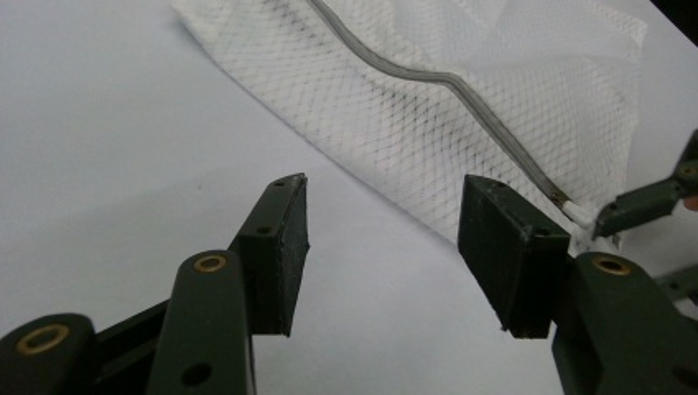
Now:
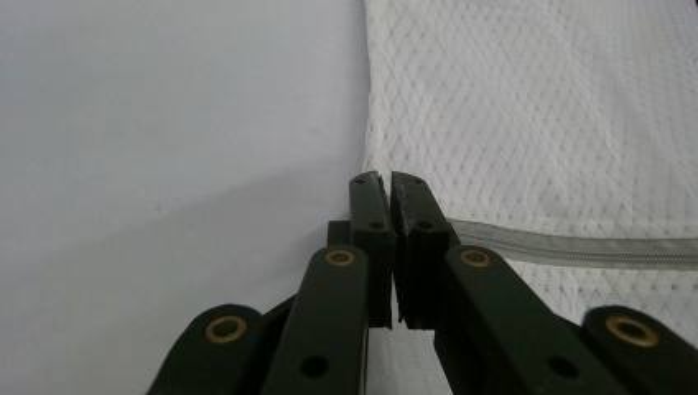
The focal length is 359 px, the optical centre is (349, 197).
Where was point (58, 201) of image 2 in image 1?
[135, 177]
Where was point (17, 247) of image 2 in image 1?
[109, 203]
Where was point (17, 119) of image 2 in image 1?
[113, 125]
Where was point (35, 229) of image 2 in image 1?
[120, 193]
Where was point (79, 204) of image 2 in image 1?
[148, 180]
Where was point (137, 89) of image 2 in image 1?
[189, 110]
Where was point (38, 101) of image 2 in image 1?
[127, 115]
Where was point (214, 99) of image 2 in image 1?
[241, 119]
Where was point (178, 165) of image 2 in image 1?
[214, 160]
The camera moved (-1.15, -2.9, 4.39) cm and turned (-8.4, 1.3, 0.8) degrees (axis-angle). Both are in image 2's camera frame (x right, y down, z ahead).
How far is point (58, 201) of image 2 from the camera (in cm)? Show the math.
In image 1: (135, 177)
Lens distortion: small
Without the rotation = (135, 177) rotated by (8.4, -1.3, -0.8) degrees = (119, 126)
Disparity in y = 126 - 201 = -75 px
Pixels from centre = 126 - 197 = -71 px
Depth = (focal length * move down - pixels from centre * move ahead) / disparity = (359 * (-2.9) - (-71) * 4.39) / (-75) = (-1041.1 - (-311.69)) / (-75) = -729.41 / (-75) = 9.7 cm
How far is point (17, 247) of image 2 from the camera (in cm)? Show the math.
In image 1: (109, 203)
Lens distortion: small
Without the rotation = (109, 203) rotated by (8.4, -1.3, -0.8) degrees = (95, 153)
Disparity in y = 153 - 247 = -94 px
Pixels from centre = 153 - 197 = -44 px
Depth = (focal length * move down - pixels from centre * move ahead) / disparity = (359 * (-2.9) - (-44) * 4.39) / (-94) = (-1041.1 - (-193.16)) / (-94) = -847.94 / (-94) = 9.0 cm
